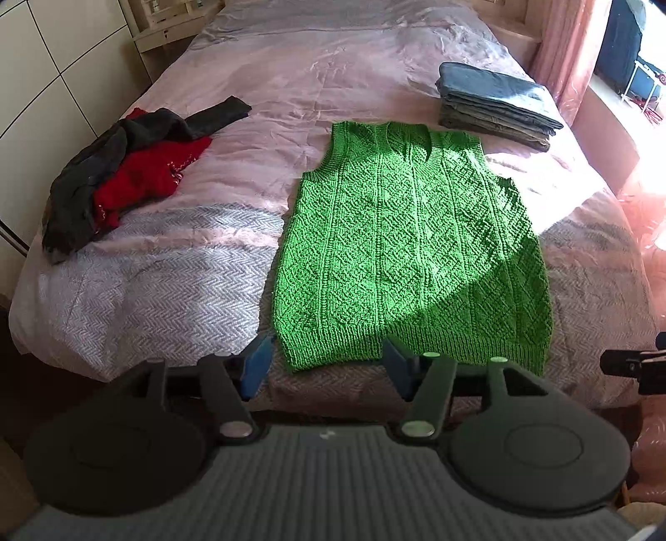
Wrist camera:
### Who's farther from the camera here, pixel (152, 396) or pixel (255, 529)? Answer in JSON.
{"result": "pixel (152, 396)"}

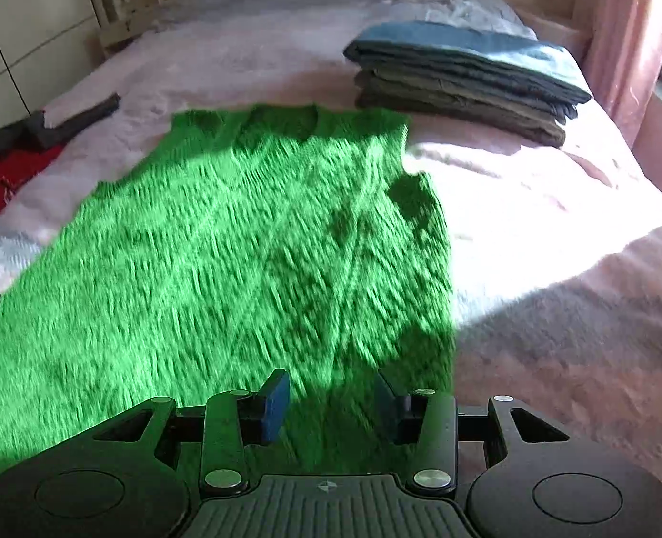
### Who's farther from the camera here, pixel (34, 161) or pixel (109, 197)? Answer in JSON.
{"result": "pixel (34, 161)"}

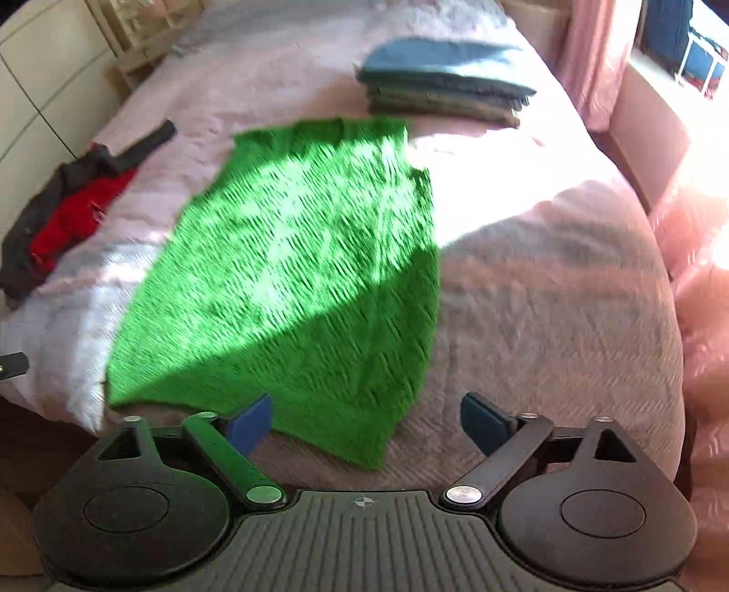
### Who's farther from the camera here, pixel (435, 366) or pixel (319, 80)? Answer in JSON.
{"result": "pixel (319, 80)"}

